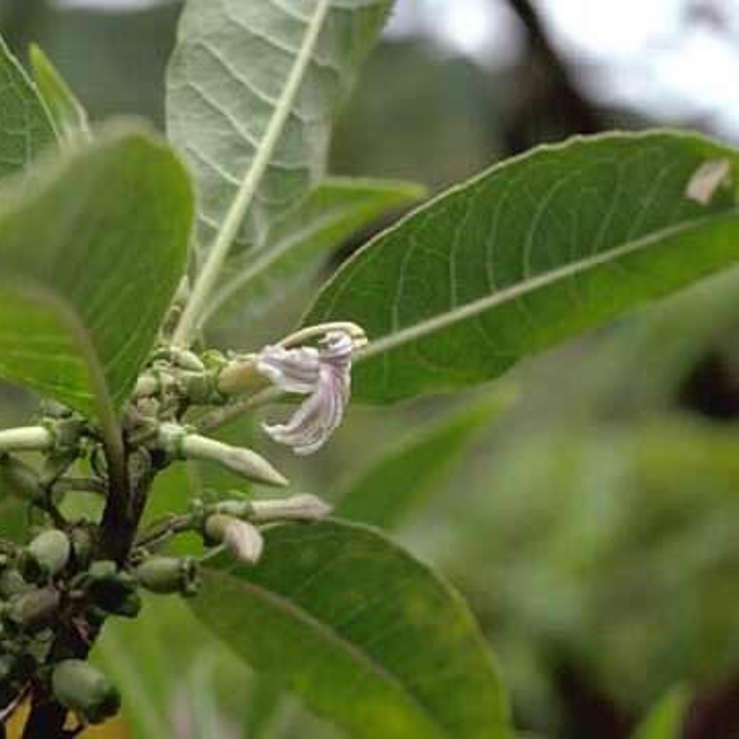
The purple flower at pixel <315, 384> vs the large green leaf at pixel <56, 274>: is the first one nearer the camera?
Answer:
no
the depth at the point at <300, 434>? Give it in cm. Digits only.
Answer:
27.7
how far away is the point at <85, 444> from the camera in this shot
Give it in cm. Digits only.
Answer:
27.9
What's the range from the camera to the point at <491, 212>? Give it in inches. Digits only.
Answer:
12.4
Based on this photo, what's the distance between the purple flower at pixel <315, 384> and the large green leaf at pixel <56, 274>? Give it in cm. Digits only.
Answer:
5.7
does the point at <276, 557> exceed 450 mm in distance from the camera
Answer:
no
